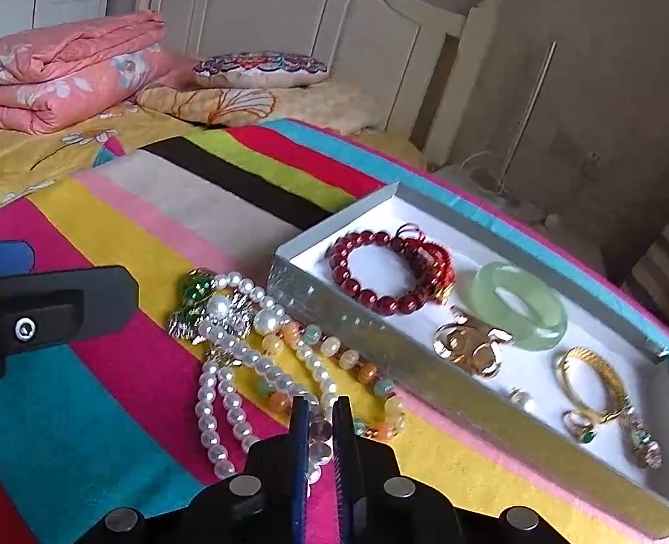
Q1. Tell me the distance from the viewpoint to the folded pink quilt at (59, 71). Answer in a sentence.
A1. From the viewpoint of this photo, the folded pink quilt at (59, 71) is 69.6 centimetres away.

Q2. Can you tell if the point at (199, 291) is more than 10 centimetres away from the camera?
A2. Yes.

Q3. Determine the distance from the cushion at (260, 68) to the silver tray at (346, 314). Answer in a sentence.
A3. Measured in 3D, the distance from the cushion at (260, 68) to the silver tray at (346, 314) is 90.0 centimetres.

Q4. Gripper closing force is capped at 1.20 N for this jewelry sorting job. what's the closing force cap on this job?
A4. The closing force is capped at 1.20 N.

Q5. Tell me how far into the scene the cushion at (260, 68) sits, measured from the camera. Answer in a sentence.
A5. The camera sees the cushion at (260, 68) at a depth of 88.4 centimetres.

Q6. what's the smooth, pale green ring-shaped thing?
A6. It's a bangle that looks like jade.

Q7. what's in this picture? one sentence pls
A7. A black gripper reaches toward a pile of beaded jewelry on a striped cloth, next to a shallow open box holding more jewelry.

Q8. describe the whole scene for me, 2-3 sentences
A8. Pearl-like strands and multicolored beads lie in a heap on a brightly striped cloth, with the gripper jaws right in front of them. Beside the heap is a shallow silver-sided box with a dark red bead bracelet, a green bangle and some gold-colored pieces. Behind that there's folded pink bedding, pillows and a pale headboard against a grey wall.

